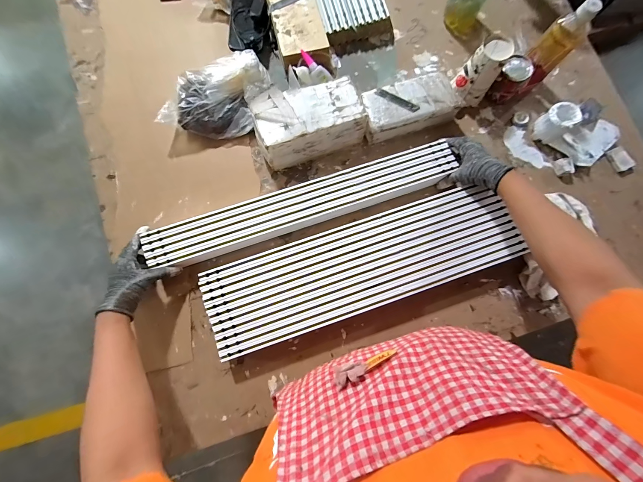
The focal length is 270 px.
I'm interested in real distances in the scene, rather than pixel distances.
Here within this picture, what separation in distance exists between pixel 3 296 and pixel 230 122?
1.621m

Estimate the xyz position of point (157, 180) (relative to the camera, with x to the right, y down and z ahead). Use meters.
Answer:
(-0.369, -0.137, 0.612)

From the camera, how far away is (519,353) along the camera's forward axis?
0.242 meters

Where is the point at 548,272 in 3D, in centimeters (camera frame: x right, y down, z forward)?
(33.5, 4.6, 40.1)

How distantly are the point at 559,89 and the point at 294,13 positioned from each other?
670 mm

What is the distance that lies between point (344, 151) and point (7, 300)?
1.817 meters

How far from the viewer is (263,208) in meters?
0.612

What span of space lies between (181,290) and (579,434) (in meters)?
0.599

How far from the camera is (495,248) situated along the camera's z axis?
553 millimetres

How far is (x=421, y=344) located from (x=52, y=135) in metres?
2.326

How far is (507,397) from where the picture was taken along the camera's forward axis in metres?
0.200

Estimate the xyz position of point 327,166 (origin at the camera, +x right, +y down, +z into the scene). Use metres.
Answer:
(0.014, -0.171, 0.627)

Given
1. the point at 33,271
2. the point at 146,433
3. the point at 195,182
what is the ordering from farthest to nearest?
the point at 33,271 > the point at 195,182 > the point at 146,433

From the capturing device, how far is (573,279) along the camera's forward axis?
0.366 meters

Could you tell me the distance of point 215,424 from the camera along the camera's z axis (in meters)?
0.517

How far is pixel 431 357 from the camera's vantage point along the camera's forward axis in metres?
0.250

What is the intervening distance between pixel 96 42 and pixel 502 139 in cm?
100.6

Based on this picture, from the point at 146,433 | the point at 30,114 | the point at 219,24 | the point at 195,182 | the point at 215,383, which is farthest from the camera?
the point at 30,114

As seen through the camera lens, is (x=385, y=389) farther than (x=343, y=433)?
Yes

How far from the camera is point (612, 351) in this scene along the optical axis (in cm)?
25.6

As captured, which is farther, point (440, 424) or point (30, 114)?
point (30, 114)

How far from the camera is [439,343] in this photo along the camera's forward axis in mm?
264
